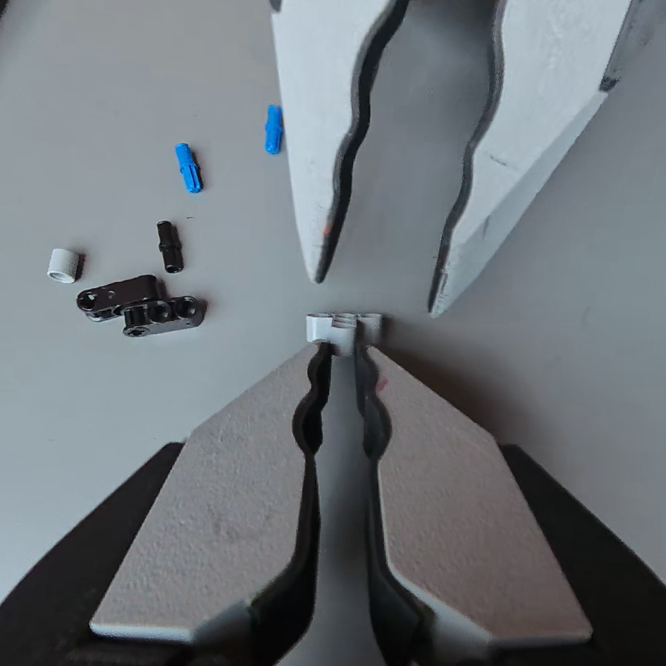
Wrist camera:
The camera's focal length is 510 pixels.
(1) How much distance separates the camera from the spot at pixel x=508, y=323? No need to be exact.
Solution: 17 centimetres.
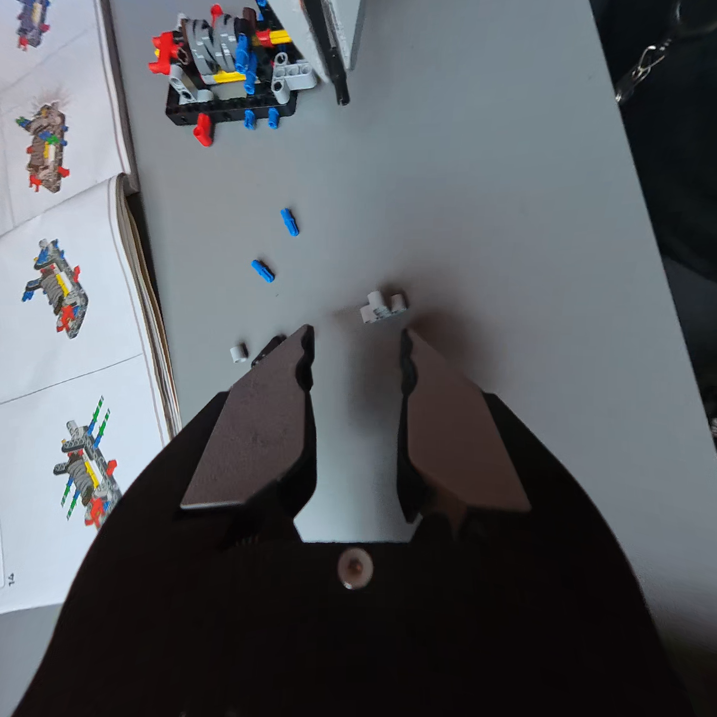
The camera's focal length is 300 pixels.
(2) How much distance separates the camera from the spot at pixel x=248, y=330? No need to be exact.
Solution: 18 centimetres.
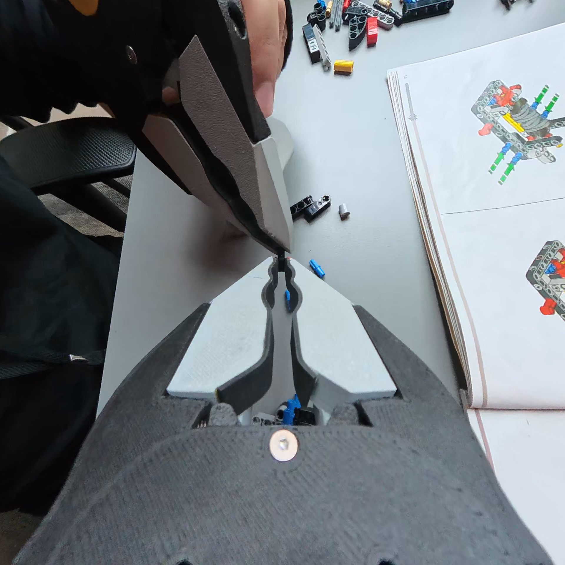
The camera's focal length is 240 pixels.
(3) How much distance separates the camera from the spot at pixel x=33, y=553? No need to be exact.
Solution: 4 centimetres.
